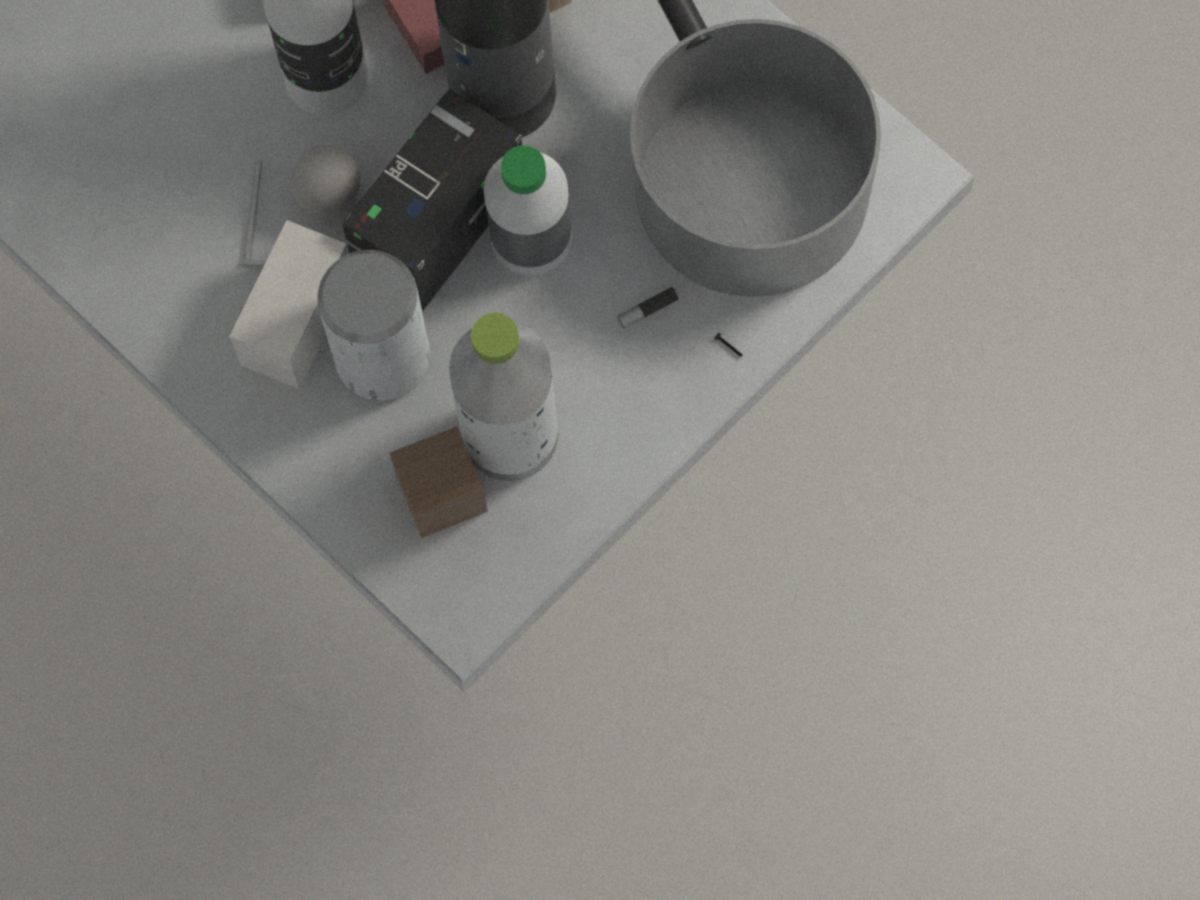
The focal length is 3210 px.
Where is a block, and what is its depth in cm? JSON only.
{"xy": [286, 306], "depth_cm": 218.1}
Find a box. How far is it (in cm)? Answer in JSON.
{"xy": [433, 193], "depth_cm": 218.6}
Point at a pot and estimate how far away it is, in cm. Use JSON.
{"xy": [752, 153], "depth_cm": 226.7}
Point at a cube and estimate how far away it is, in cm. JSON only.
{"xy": [439, 481], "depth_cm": 214.8}
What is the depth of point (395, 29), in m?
2.31
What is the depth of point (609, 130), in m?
2.28
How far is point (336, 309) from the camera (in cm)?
211.0
